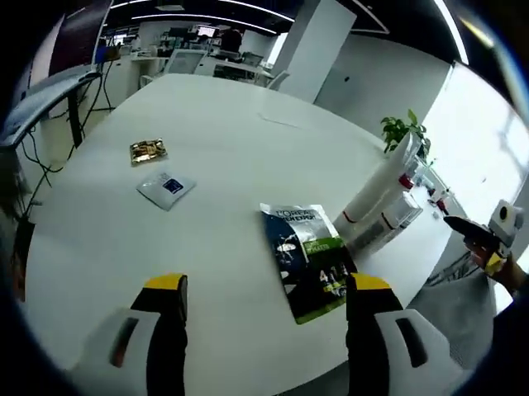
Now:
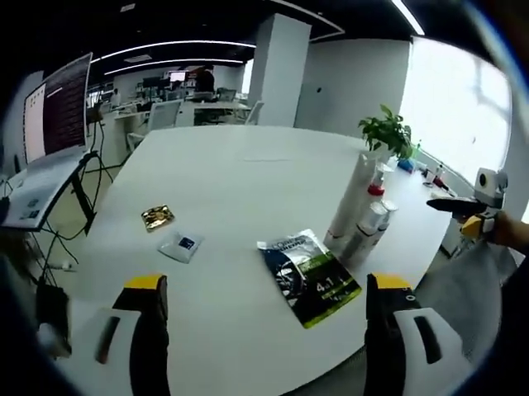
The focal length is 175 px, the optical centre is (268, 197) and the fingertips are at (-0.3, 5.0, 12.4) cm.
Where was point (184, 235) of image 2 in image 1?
[172, 176]
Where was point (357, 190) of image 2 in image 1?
[389, 175]
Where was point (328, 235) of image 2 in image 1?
[342, 217]
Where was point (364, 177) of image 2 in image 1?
[401, 163]
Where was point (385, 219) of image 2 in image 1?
[410, 216]
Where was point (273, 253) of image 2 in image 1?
[276, 221]
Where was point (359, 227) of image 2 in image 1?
[383, 216]
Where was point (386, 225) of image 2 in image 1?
[407, 223]
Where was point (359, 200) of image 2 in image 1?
[387, 187]
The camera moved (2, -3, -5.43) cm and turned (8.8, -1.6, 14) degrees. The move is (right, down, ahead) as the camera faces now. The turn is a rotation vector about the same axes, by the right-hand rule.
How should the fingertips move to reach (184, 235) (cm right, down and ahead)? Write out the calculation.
Match in image 1: (172, 176)
Lens distortion: too large to triangulate
Depth ~ 28.1 cm
Right of the camera ~ -14.9 cm
Down from the camera ~ 6.7 cm
Offset = (right, down, depth) - fingertips = (-14.9, 6.7, 28.1) - (-0.3, 5.0, 12.4) = (-14.6, 1.7, 15.7) cm
Would the fingertips close on that exact spot? no
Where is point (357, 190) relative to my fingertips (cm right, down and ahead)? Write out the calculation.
Match in image 1: (389, 175)
Lens distortion: too large to triangulate
Depth ~ 23.2 cm
Right of the camera ~ 13.1 cm
Down from the camera ~ -1.1 cm
Offset = (right, down, depth) - fingertips = (13.1, -1.1, 23.2) - (-0.3, 5.0, 12.4) = (13.4, -6.1, 10.8) cm
Would the fingertips close on that exact spot? no
